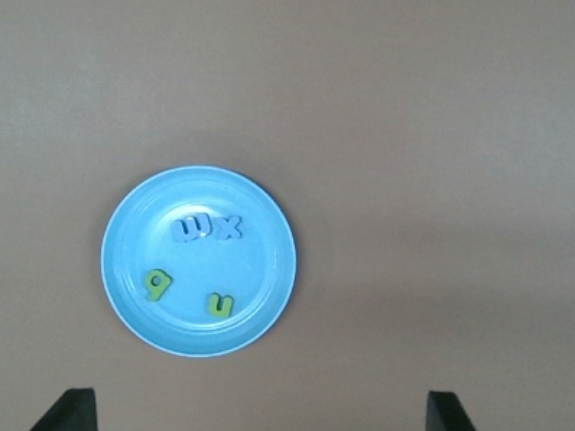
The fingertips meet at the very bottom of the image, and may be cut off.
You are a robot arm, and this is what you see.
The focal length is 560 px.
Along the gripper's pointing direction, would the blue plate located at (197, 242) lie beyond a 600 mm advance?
no

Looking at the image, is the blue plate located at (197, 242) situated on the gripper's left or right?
left

